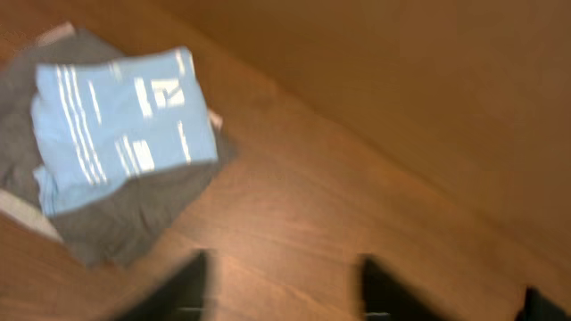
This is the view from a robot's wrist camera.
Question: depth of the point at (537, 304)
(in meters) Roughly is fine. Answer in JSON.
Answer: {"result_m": 0.75}

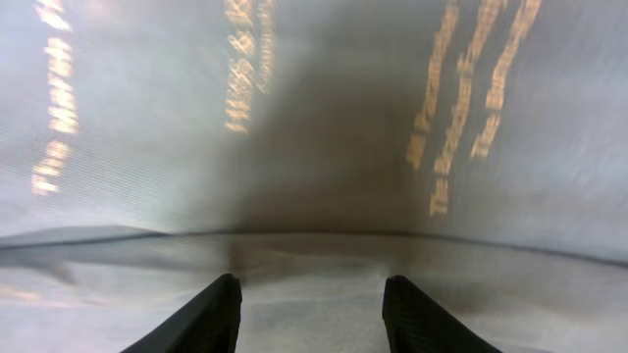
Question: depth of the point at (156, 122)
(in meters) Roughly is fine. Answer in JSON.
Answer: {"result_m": 0.11}

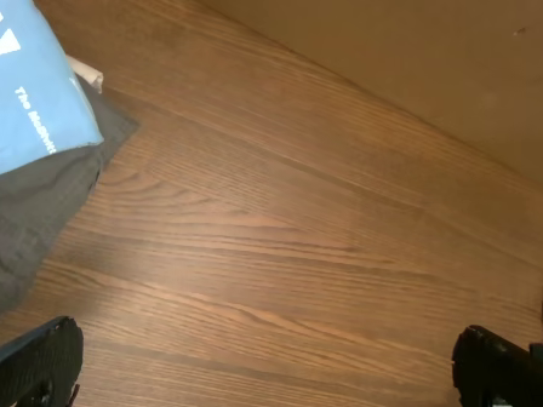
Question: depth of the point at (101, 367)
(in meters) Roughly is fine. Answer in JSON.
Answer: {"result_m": 0.43}

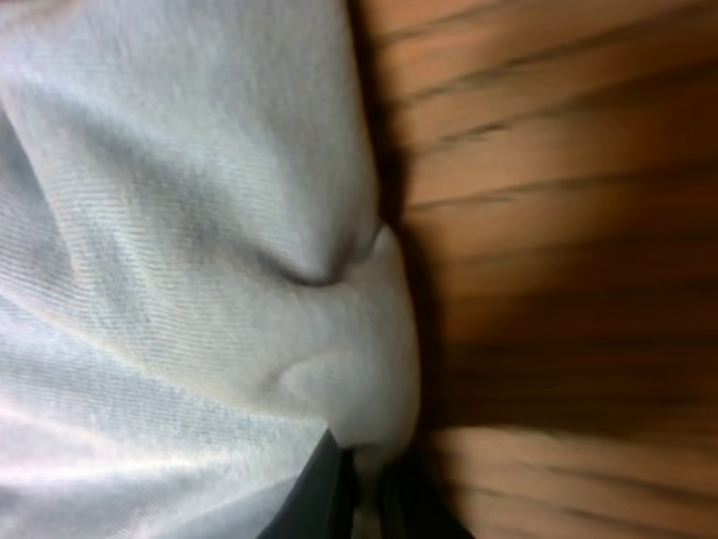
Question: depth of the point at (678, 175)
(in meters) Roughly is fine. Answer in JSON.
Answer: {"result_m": 0.07}

